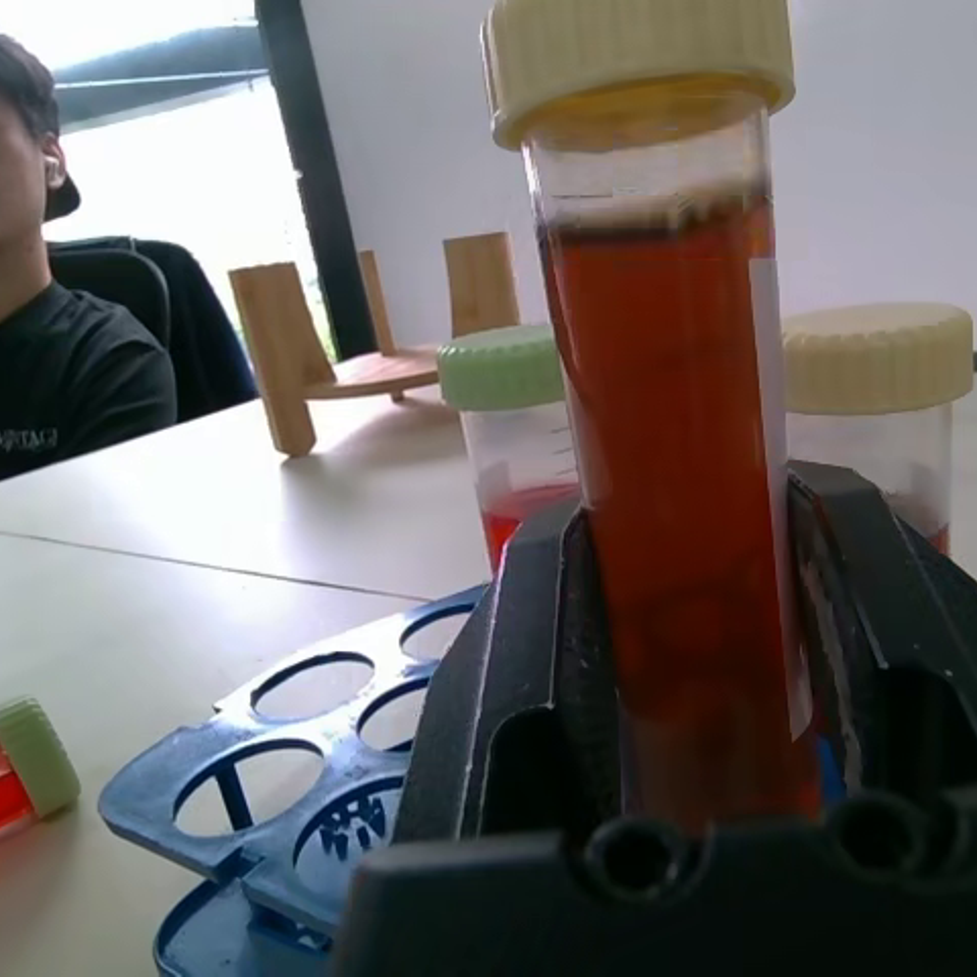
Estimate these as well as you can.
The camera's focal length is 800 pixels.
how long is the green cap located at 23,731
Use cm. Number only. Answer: 3.2
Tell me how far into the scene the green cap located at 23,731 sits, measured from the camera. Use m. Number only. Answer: 0.223
